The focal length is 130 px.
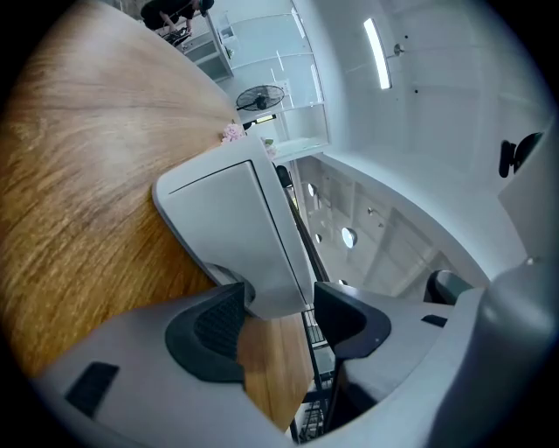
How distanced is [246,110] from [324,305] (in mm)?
2789

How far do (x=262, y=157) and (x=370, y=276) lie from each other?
4.760 m

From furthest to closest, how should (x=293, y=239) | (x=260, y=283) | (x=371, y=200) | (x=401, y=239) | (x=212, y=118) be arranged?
(x=371, y=200), (x=401, y=239), (x=212, y=118), (x=260, y=283), (x=293, y=239)

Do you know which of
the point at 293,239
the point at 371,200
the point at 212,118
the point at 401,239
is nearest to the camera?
the point at 293,239

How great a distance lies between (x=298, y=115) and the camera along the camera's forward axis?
9.608ft

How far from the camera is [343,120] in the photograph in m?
2.216

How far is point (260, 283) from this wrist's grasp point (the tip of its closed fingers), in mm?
26

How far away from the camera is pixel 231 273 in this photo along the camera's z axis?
0.098 meters

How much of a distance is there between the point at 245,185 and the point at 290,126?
4.101 m

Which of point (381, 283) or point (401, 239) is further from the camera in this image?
point (381, 283)

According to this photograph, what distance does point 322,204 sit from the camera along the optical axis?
4.975 metres

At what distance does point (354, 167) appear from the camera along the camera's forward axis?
6.287 feet

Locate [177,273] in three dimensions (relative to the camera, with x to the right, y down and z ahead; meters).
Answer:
(-0.071, 0.036, 0.075)

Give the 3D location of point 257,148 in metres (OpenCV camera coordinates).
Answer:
(-0.012, -0.039, 0.065)

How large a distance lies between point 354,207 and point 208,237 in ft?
13.754

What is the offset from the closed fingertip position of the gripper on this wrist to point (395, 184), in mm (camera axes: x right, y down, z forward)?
(1507, -555, 1270)

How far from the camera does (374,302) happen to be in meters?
0.052

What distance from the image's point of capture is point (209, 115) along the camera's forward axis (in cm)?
20.5

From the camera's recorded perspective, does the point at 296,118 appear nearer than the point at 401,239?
No

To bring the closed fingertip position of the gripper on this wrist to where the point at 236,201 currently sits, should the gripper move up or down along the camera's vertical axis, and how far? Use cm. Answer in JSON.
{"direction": "up", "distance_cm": 6.5}

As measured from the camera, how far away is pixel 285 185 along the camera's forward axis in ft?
5.438

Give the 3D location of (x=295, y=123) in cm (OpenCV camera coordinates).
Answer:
(42.4, -269.6, 311.6)

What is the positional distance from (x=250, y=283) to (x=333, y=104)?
327.4 cm

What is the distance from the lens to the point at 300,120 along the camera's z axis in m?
3.049

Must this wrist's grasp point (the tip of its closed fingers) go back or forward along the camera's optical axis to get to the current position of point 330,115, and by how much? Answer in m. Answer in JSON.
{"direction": "forward", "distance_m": 2.057}

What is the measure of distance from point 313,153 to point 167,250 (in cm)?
307.5

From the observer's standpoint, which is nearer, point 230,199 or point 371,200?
point 230,199
